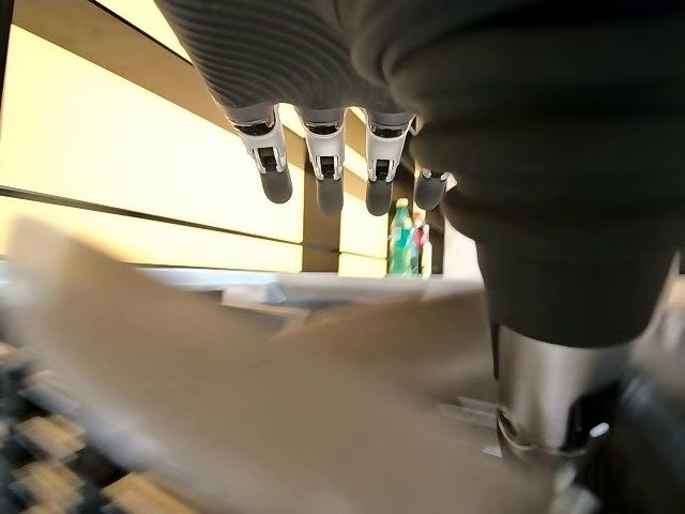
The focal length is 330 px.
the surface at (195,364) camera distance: 0.120 m.
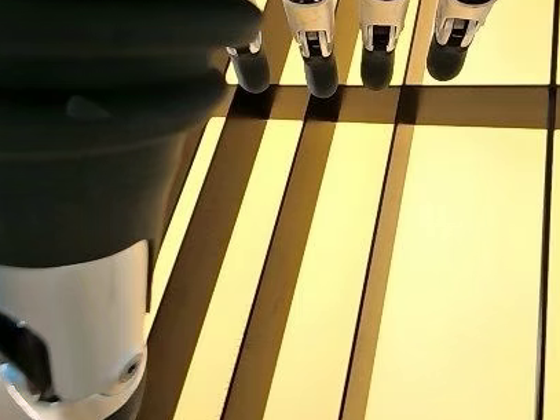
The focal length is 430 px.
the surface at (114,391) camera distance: 0.079 m.
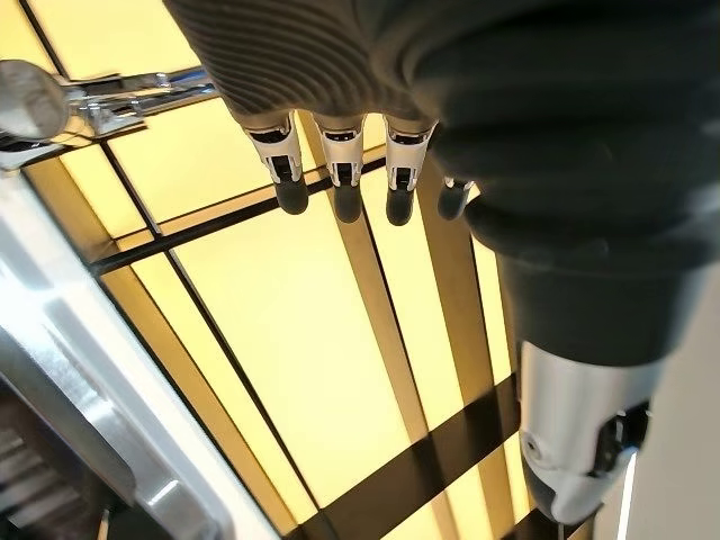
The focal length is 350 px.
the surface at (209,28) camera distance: 0.067 m.
